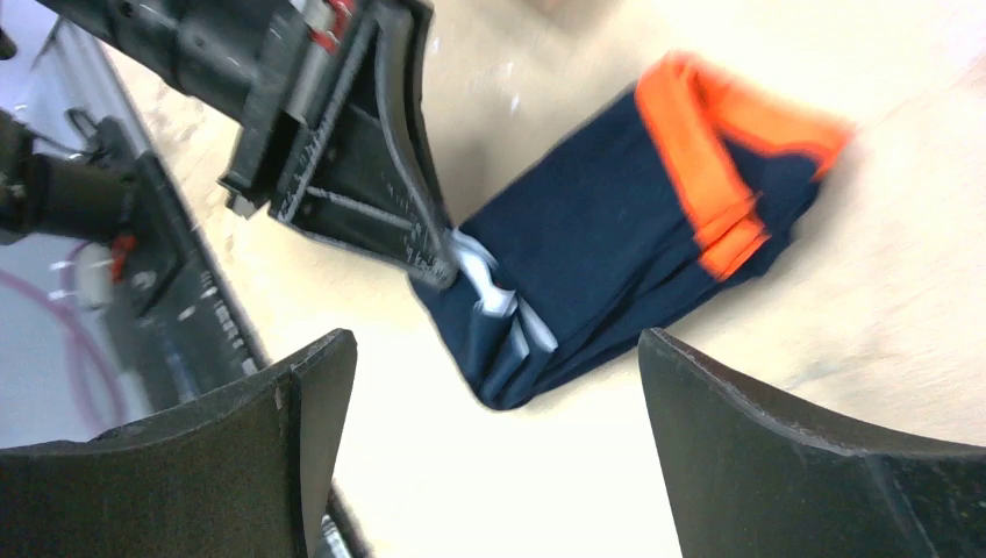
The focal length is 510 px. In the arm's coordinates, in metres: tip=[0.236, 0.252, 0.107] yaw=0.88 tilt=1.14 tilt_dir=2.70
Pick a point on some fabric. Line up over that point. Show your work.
Fabric: at (651, 212)
Where the gripper would land: (581, 349)
Offset right in the image ≈ 0.033 m
Offset up in the image ≈ 0.054 m
Image right, in the arm's axes = (cos(yaw), sin(yaw)) = (cos(0.88), sin(0.88)) = (0.637, 0.771)
Image up, in the arm's axes = (-sin(yaw), cos(yaw)) = (-0.771, 0.637)
Move = offset right × image right + offset up × image up = 0.033 × (0.637, 0.771) + 0.054 × (-0.771, 0.637) = (-0.021, 0.060) m
New position = tip + move = (0.236, 0.252) + (-0.021, 0.060) = (0.215, 0.312) m
Distance to move = √((-0.021)² + 0.060²) = 0.064 m
Lined up before moving (within 0.02 m)? 0.064 ≥ 0.02, so no
